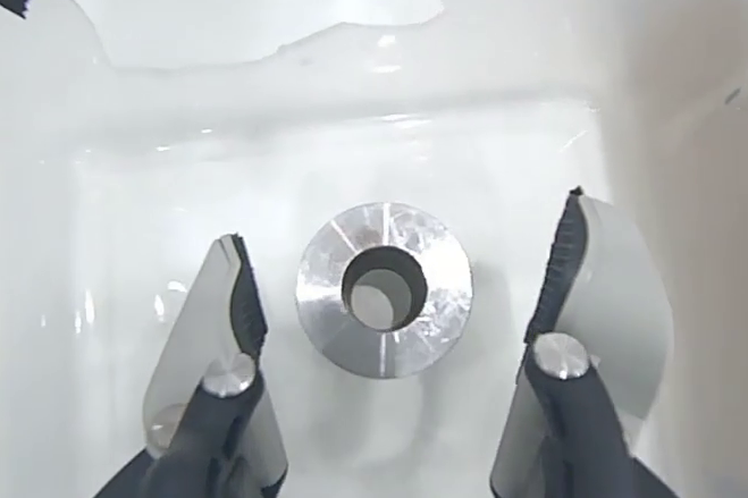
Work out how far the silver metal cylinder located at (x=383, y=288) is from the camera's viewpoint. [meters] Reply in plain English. The silver metal cylinder located at (x=383, y=288) lies at roughly 0.122 meters from the camera.
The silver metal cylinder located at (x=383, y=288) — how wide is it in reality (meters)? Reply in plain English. The true width of the silver metal cylinder located at (x=383, y=288) is 0.037 meters.
